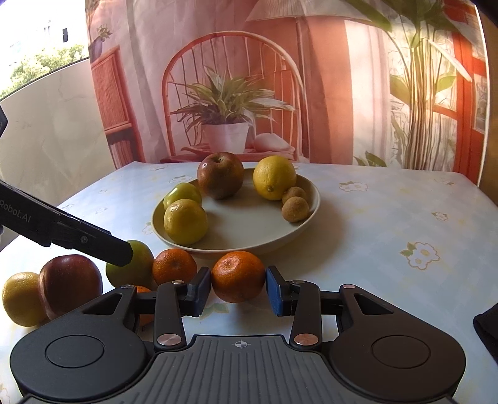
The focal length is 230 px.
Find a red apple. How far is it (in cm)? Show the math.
Location: (220, 173)
Endpoints: (197, 180), (243, 170)
Span in the image = √((243 − 197)² + (180 − 170)²) = 47 px
Real span ≈ 6.1 cm
Distance = focal length × real span ÷ span in the image = 230 × 6.1 ÷ 47 = 29.9 cm
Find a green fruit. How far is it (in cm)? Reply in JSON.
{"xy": [185, 190], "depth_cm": 26.7}
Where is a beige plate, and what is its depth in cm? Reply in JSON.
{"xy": [246, 222], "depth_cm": 26.3}
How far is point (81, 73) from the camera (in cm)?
71.2
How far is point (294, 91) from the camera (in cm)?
46.1
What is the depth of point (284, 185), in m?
0.27
